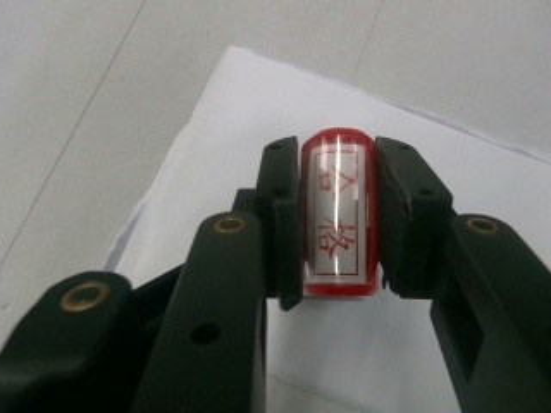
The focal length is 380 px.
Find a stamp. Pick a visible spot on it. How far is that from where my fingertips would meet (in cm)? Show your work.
Where the fingertips would meet: at (326, 190), depth ≈ 10.8 cm
Stamp: at (338, 214), depth ≈ 10.3 cm
Forward = object depth − fingertip depth = 10.3 − 10.8 = -0.5 cm
Right of the fingertips ≈ 0.3 cm
Down from the fingertips ≈ 0.7 cm
Straight-line distance = √(forward² + right² + down²) = √((-0.5)² + 0.3² + 0.7²) = 0.9 cm
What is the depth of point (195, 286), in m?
0.063
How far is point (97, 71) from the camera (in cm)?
14.5
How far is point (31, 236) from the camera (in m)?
0.131
